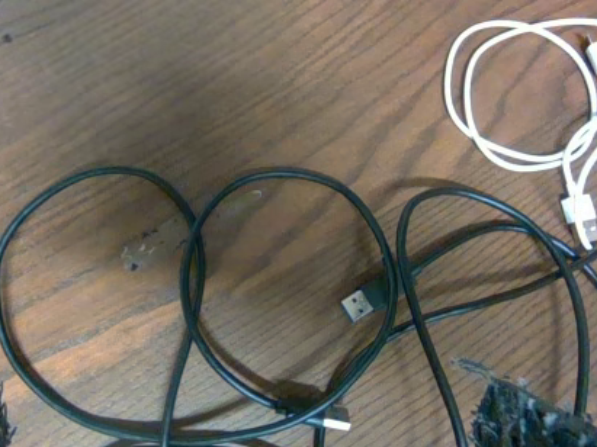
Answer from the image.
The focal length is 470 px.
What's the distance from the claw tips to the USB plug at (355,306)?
The USB plug at (355,306) is 16.0 cm away.

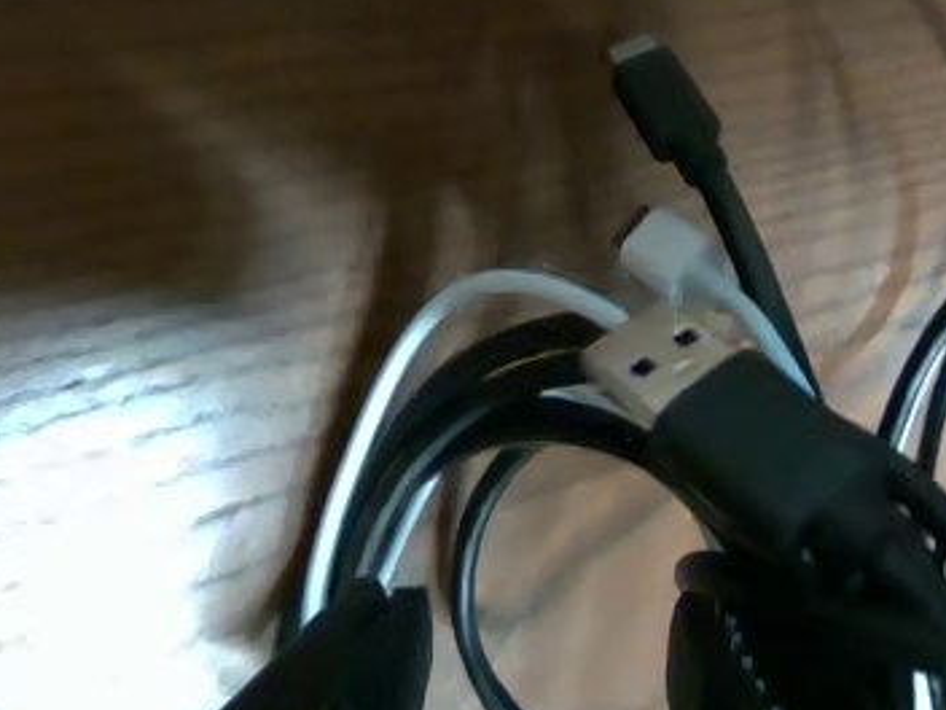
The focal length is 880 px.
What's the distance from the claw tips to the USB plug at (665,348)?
The USB plug at (665,348) is 3.4 cm away.

